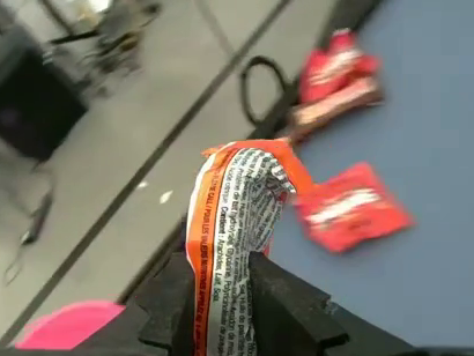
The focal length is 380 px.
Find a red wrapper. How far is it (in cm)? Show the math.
Position in the image: (352, 213)
Endpoints: (310, 235), (387, 192)
Size in the image = √((387 - 310)² + (235 - 192)²) = 88 px
Physical size ≈ 7.9 cm
Depth = focal length · physical size / size in the image = 380 · 7.9 / 88 = 34.1 cm
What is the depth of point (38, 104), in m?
2.19
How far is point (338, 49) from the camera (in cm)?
39.5
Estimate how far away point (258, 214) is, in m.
0.10
